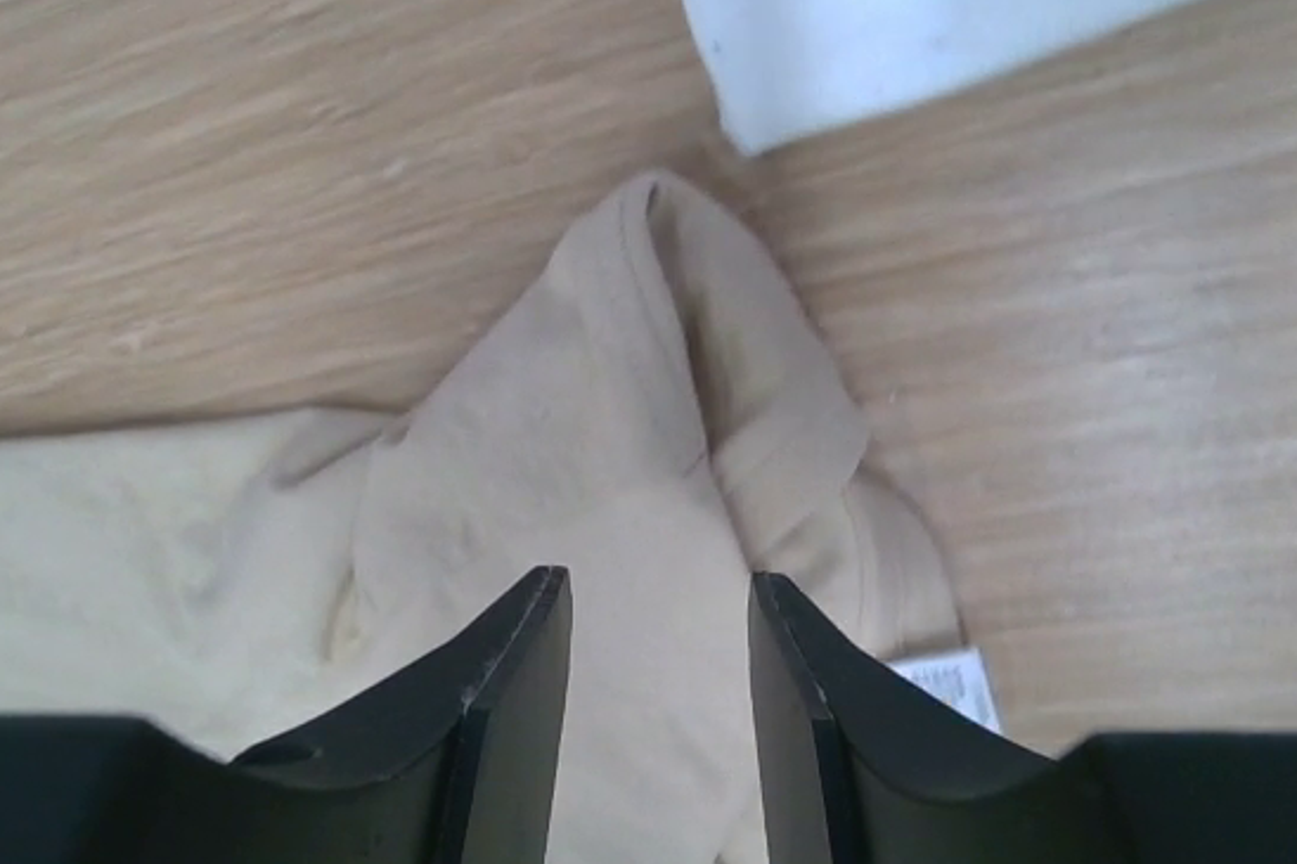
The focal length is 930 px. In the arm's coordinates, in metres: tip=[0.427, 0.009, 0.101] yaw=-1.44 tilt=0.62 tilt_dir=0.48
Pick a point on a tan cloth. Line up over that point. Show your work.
Tan cloth: at (649, 432)
Spot straight below the gripper: (730, 472)
Offset right in the picture ~ -0.018 m
Offset up in the picture ~ 0.009 m
Picture right, in the arm's axes = (cos(yaw), sin(yaw)) = (cos(-1.44), sin(-1.44)) = (0.130, -0.991)
Picture up, in the arm's axes = (-sin(yaw), cos(yaw)) = (0.991, 0.130)
Move = offset right * picture right + offset up * picture up = -0.018 * (0.130, -0.991) + 0.009 * (0.991, 0.130) = (0.007, 0.019) m
Target = tip + move = (0.427, 0.009) + (0.007, 0.019) = (0.434, 0.028) m
Length of the move = sqrt(0.007**2 + 0.019**2) = 0.02025 m
Already lined up (within 0.02 m)? 0.02025 >= 0.02, so no
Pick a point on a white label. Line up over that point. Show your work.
White label: at (954, 678)
Spot straight below the gripper: (730, 472)
Offset right in the picture ~ 0.054 m
Offset up in the picture ~ -0.050 m
Picture right, in the arm's axes = (cos(yaw), sin(yaw)) = (cos(-1.44), sin(-1.44)) = (0.130, -0.991)
Picture up, in the arm's axes = (-sin(yaw), cos(yaw)) = (0.991, 0.130)
Move = offset right * picture right + offset up * picture up = 0.054 * (0.130, -0.991) + (-0.050) * (0.991, 0.130) = (-0.043, -0.060) m
Target = tip + move = (0.427, 0.009) + (-0.043, -0.060) = (0.384, -0.051) m
Length of the move = sqrt((-0.043)**2 + (-0.060)**2) = 0.074 m
Already lined up (within 0.02 m)? 0.074 >= 0.02, so no
